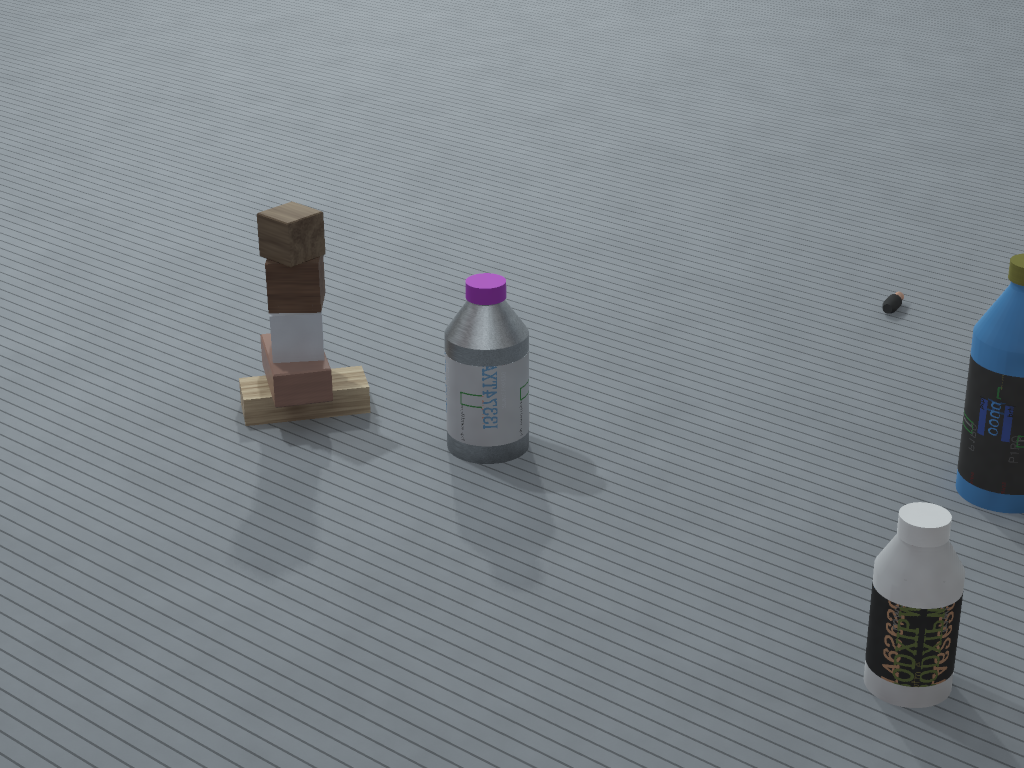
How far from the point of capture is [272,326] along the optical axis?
1.363m

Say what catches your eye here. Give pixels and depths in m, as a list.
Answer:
- plug (893, 302): 1.576 m
- bottle (915, 611): 1.025 m

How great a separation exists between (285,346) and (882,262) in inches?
24.61

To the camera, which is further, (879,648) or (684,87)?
(684,87)

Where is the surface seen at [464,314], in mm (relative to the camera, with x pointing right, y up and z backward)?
(-35, 51, -1304)

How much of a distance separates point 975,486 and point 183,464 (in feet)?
1.909

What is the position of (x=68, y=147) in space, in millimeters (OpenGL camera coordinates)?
(-508, 271, -2034)

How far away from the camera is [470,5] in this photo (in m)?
2.631

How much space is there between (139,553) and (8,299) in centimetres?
49.7

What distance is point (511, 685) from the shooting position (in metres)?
1.077

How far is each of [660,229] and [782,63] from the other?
2.120 ft

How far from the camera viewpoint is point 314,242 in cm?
135.1

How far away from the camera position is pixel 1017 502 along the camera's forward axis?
1.256 metres

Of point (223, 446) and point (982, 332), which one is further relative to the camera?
point (223, 446)

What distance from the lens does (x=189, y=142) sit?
204.7 centimetres

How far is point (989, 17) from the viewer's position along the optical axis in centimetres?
254.2

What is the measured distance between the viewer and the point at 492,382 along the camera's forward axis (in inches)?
51.35

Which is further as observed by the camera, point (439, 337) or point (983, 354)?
point (439, 337)
